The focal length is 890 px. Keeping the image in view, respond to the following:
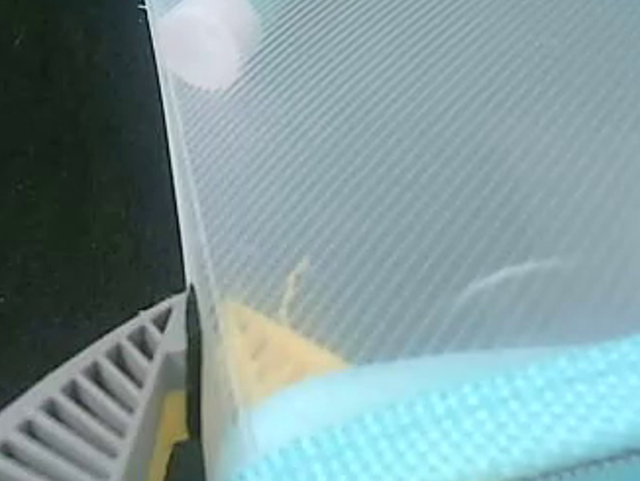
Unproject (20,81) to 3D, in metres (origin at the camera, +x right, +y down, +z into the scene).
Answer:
(-0.086, -0.046, 0.252)

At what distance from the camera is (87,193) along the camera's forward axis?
0.256 metres

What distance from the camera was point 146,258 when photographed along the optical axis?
10.16 inches

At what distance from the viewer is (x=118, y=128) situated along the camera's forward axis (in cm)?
25.5

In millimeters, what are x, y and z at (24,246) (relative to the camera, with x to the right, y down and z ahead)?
(-85, 2, 256)

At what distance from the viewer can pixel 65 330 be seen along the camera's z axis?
25.9cm

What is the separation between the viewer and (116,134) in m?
0.255

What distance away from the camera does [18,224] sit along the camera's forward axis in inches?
10.05

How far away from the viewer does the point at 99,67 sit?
253 mm

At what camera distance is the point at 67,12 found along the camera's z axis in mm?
252

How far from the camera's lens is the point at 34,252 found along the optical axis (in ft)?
0.840
